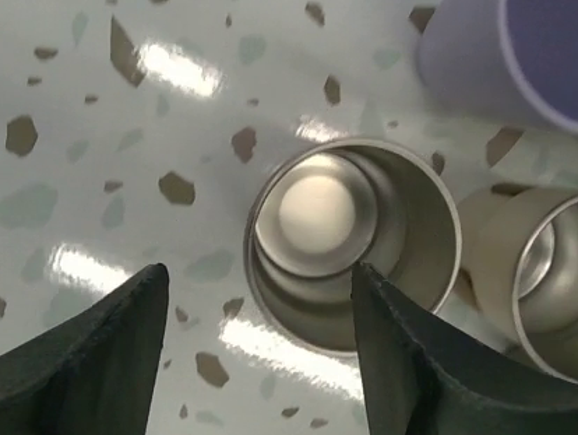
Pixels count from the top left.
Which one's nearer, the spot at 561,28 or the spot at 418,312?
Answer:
The spot at 418,312
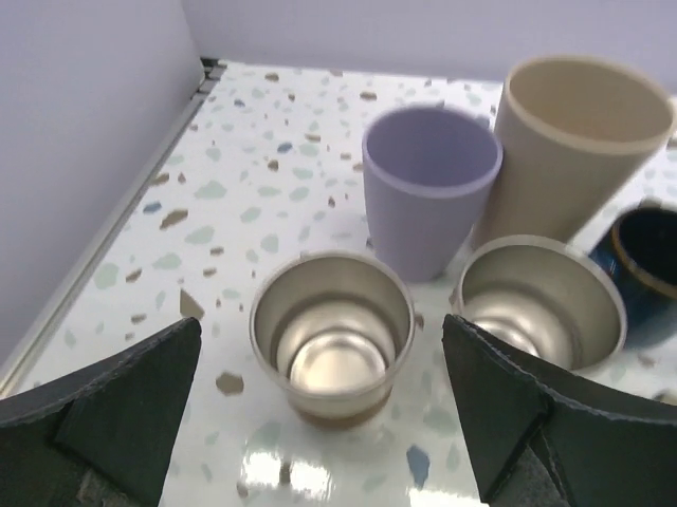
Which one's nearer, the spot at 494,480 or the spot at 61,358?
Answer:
The spot at 494,480
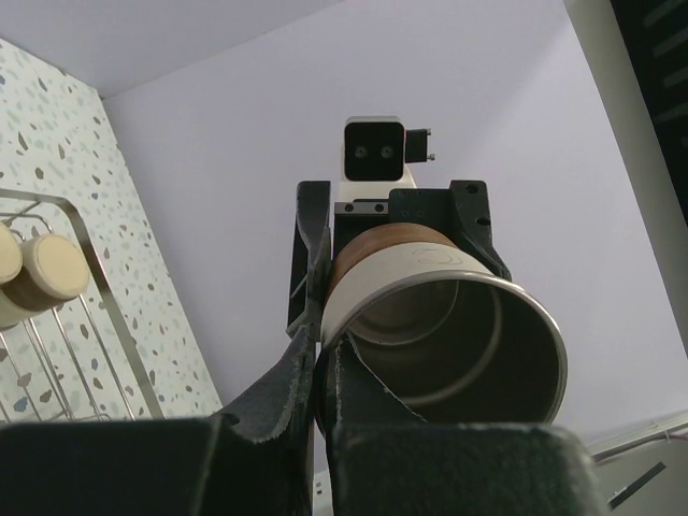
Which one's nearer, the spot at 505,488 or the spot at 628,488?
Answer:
The spot at 505,488
